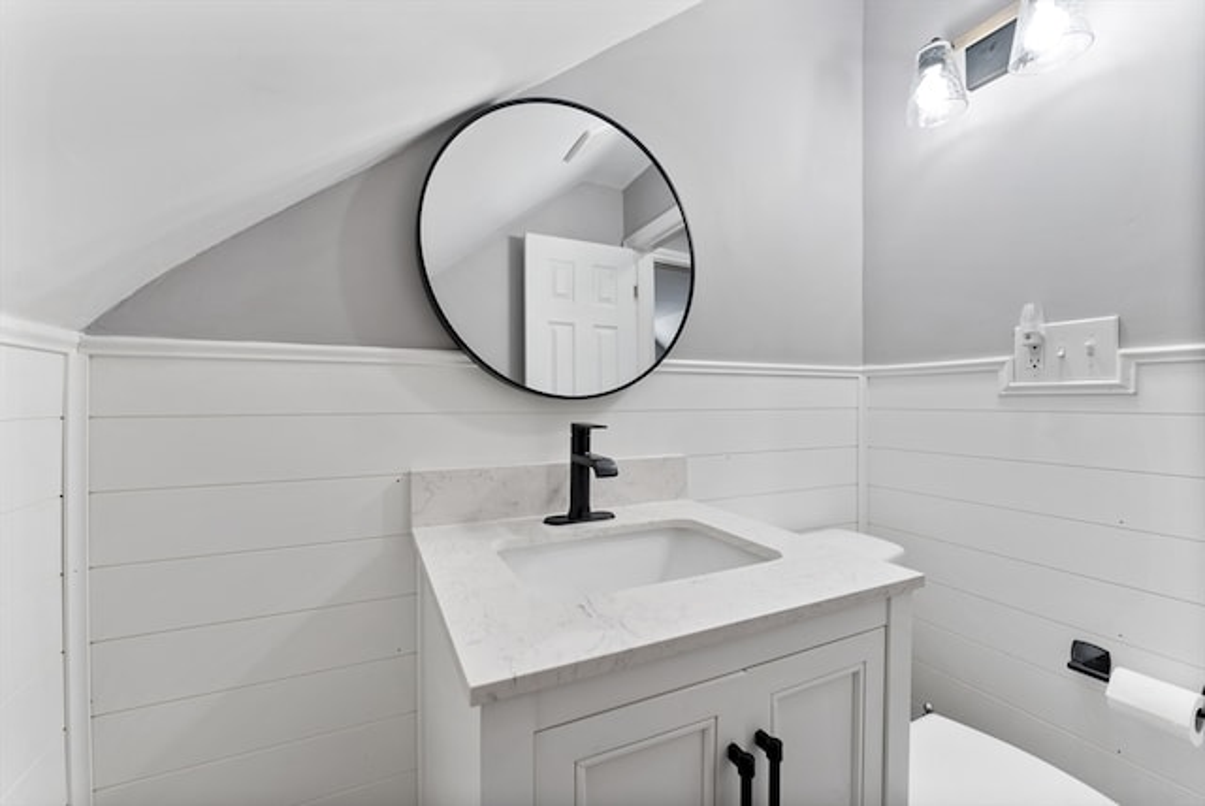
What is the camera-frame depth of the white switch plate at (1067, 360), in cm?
104.3
